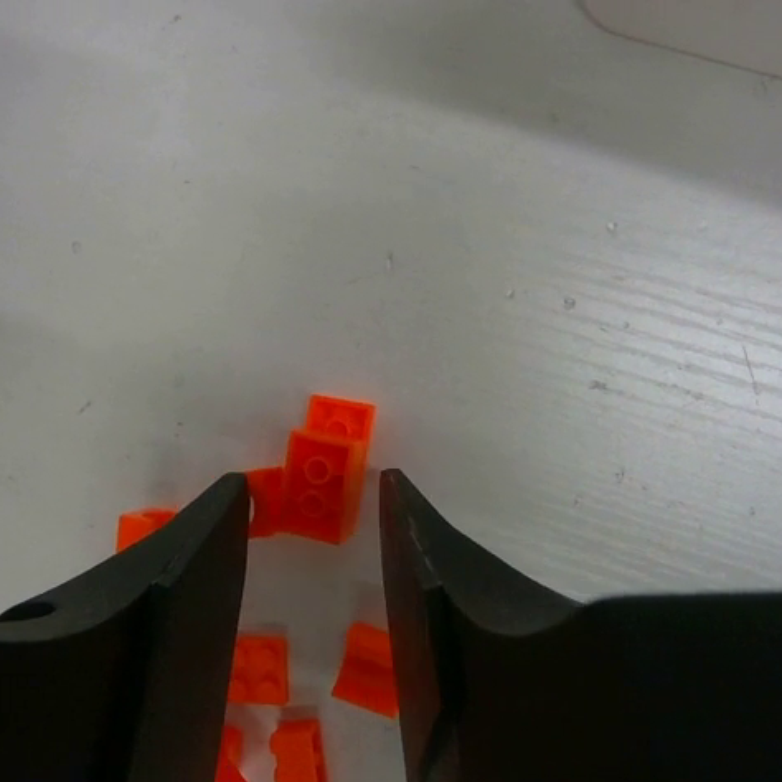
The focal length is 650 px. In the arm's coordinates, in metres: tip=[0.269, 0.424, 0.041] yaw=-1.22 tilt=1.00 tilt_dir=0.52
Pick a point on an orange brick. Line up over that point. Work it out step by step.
Orange brick: at (297, 738)
Where the gripper would land: (319, 484)
Offset right in the image ~ -0.009 m
Offset up in the image ~ -0.062 m
Image right, in the arm's axes = (cos(yaw), sin(yaw)) = (cos(-1.22), sin(-1.22)) = (0.344, -0.939)
Image up, in the arm's axes = (-sin(yaw), cos(yaw)) = (0.939, 0.344)
Move = offset right * image right + offset up * image up = -0.009 * (0.344, -0.939) + (-0.062) * (0.939, 0.344) = (-0.061, -0.013) m
Target = tip + move = (0.269, 0.424) + (-0.061, -0.013) = (0.208, 0.411) m
Distance to move = sqrt((-0.061)**2 + (-0.013)**2) = 0.062 m
Lined up before moving (within 0.02 m)? 0.062 >= 0.02, so no
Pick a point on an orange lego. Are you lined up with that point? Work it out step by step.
Orange lego: at (363, 685)
Where the gripper would land: (319, 484)
Offset right in the image ~ 0.008 m
Offset up in the image ~ -0.048 m
Image right, in the arm's axes = (cos(yaw), sin(yaw)) = (cos(-1.22), sin(-1.22)) = (0.344, -0.939)
Image up, in the arm's axes = (-sin(yaw), cos(yaw)) = (0.939, 0.344)
Move = offset right * image right + offset up * image up = 0.008 * (0.344, -0.939) + (-0.048) * (0.939, 0.344) = (-0.042, -0.024) m
Target = tip + move = (0.269, 0.424) + (-0.042, -0.024) = (0.227, 0.400) m
Distance to move = sqrt((-0.042)**2 + (-0.024)**2) = 0.048 m
Lined up (within 0.02 m)? 0.048 >= 0.02, so no
